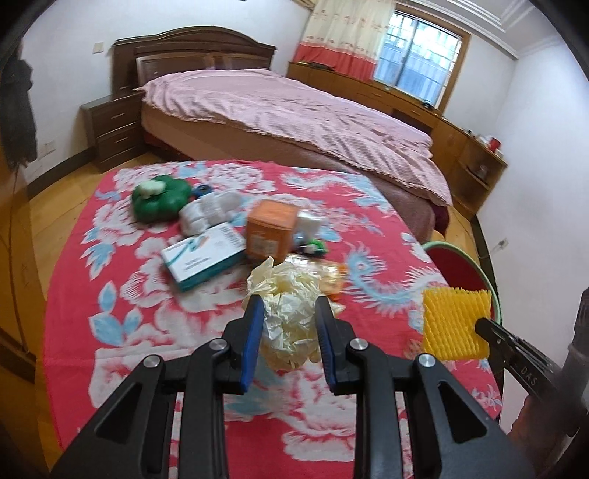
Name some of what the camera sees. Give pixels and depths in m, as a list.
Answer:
- crumpled cream wad (291,324): 0.118 m

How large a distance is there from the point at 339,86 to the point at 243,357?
3383 mm

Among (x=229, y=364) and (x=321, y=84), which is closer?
(x=229, y=364)

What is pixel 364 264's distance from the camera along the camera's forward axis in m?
0.29

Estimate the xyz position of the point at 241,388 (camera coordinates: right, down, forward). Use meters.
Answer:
(-0.017, 0.049, 0.064)

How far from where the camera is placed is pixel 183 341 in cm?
17.5

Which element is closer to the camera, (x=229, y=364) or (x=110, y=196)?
(x=229, y=364)

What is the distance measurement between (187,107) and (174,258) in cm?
120.5

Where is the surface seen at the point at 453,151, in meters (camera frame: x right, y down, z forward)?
(1.968, -1.128, 2.066)

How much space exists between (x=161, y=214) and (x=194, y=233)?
0.07 m

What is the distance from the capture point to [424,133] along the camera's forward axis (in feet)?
5.68

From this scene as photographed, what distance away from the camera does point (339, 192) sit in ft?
1.35

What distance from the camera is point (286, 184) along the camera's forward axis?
391 millimetres

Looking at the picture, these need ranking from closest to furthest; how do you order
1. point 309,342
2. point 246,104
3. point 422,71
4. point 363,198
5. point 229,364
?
1. point 229,364
2. point 309,342
3. point 363,198
4. point 246,104
5. point 422,71

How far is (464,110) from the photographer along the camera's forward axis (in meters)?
2.05

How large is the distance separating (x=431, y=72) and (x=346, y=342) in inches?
152.39

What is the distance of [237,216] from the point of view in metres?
0.30

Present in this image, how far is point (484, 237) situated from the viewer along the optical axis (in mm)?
1508
